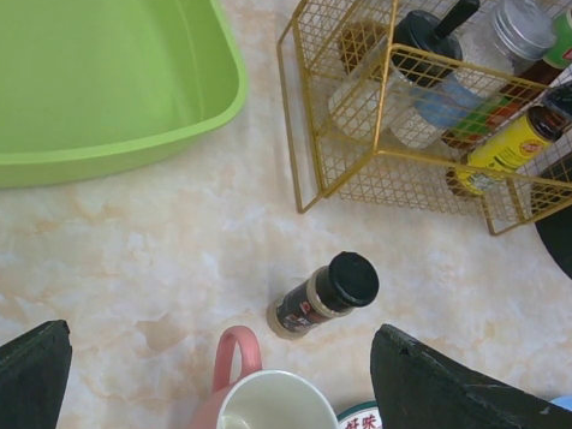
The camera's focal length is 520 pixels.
### do the fingertips overshoot the black-lidded jar seen at [339, 289] when the gripper goes 5.7 cm forward? (Y/N)
N

### Which sideways direction should the gripper take to stay clear of the black-lidded jar seen at [339, 289]?
left

